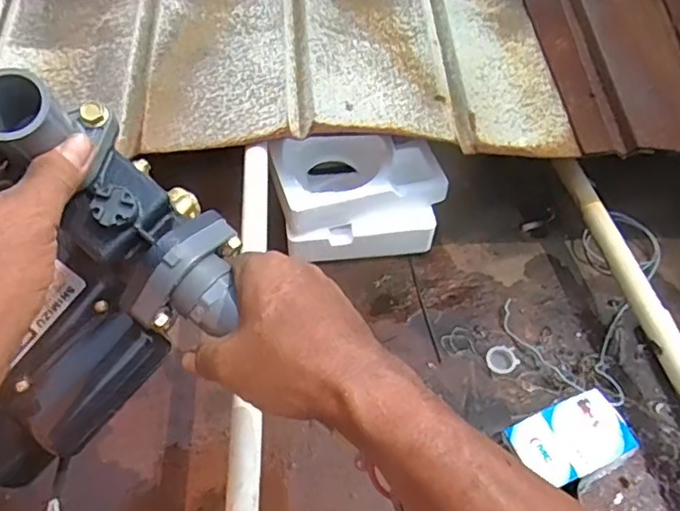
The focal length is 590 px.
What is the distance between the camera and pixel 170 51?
771 mm

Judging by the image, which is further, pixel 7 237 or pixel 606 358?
pixel 606 358

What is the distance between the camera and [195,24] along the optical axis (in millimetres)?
808

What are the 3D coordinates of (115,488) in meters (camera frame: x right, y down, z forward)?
(-0.245, 0.254, 0.649)

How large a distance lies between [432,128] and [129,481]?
52.9cm

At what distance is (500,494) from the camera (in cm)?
25.6

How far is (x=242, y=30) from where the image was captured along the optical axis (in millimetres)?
793

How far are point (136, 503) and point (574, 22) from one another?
0.834 meters

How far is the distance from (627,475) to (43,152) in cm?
65.8

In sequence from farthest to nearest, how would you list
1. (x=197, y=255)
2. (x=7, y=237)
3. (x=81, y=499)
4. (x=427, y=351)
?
(x=427, y=351), (x=81, y=499), (x=197, y=255), (x=7, y=237)

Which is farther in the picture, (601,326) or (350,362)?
(601,326)

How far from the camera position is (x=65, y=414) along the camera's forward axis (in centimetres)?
38.0

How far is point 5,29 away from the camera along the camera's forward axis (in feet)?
2.630

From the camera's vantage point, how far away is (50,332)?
1.302 ft

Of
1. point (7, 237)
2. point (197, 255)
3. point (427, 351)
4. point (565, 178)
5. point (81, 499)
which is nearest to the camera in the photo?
point (7, 237)

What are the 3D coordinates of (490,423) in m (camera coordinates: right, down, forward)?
(0.176, 0.196, 0.695)

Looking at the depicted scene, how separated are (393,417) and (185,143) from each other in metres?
0.504

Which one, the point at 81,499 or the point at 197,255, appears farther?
the point at 81,499

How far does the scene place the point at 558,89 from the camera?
782mm

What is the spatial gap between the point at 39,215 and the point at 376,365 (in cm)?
17.7

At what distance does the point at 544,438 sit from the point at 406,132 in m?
0.372

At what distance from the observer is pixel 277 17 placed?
2.654 ft

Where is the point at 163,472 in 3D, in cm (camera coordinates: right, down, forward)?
(-19.6, 24.1, 66.0)
